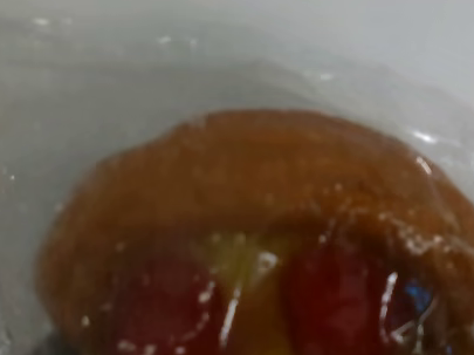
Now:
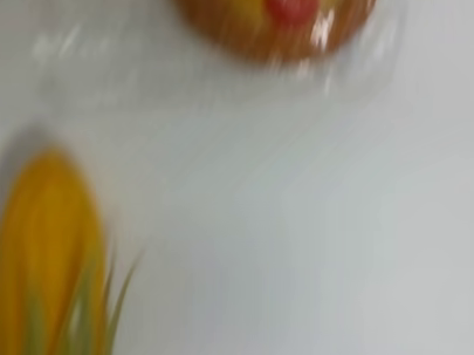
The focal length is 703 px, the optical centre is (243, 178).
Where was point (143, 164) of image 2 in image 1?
out of view
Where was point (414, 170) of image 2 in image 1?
out of view
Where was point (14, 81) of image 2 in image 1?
out of view
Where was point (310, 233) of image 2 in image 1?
out of view
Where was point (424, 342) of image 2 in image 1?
out of view
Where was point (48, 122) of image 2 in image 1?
out of view
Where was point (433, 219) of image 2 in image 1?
out of view
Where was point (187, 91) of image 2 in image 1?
out of view
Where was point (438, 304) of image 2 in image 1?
out of view
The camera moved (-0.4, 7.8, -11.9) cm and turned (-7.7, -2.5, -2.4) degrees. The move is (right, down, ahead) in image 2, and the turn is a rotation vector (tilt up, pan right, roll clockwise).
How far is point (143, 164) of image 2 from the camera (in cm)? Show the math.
Match in image 1: out of view, so can't triangulate
Depth by eye ≈ 25.9 cm
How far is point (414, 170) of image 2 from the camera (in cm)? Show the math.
Match in image 1: out of view, so can't triangulate
Depth by eye ≈ 27.0 cm
